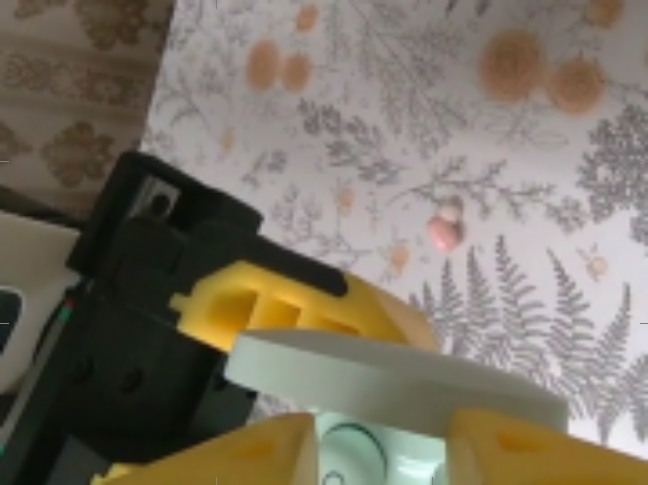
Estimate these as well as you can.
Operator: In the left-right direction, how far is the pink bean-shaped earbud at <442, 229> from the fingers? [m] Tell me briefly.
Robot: Probably 0.037 metres to the right.
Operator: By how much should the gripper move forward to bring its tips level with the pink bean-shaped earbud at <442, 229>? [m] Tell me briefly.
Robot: About 0.263 metres along the axis.
